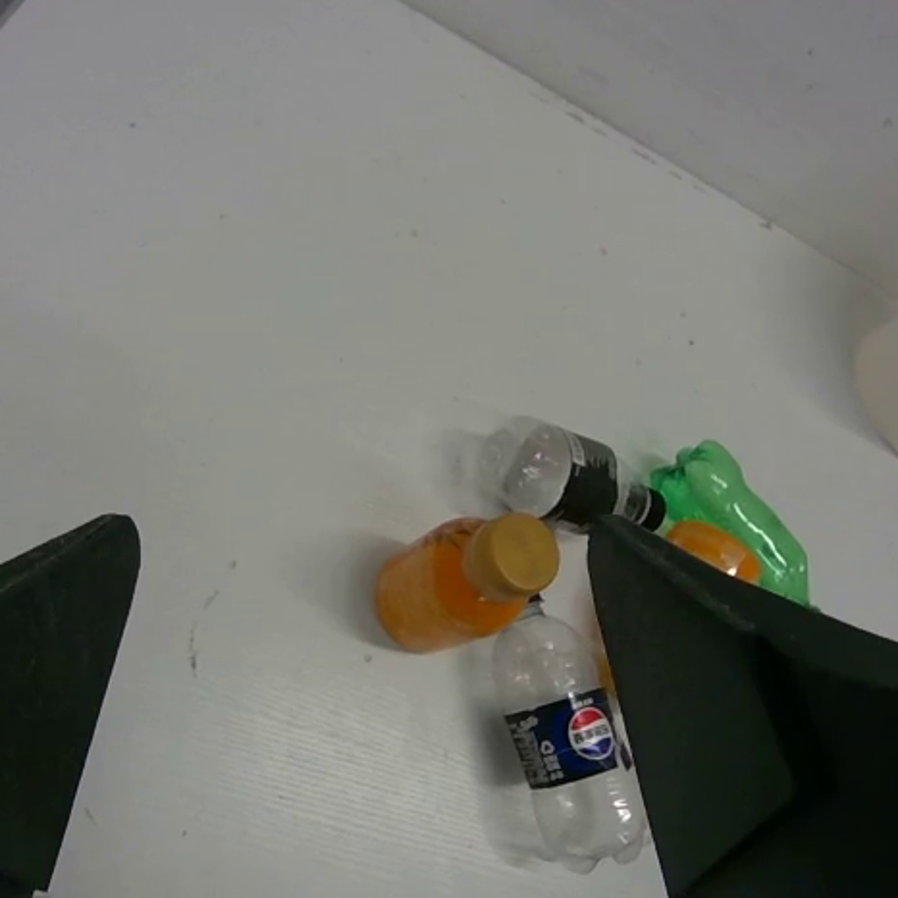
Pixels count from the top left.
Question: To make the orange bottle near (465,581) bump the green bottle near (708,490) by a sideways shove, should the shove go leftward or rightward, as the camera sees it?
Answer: rightward

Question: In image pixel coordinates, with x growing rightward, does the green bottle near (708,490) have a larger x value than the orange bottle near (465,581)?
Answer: yes

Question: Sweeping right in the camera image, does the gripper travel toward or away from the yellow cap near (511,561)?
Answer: toward

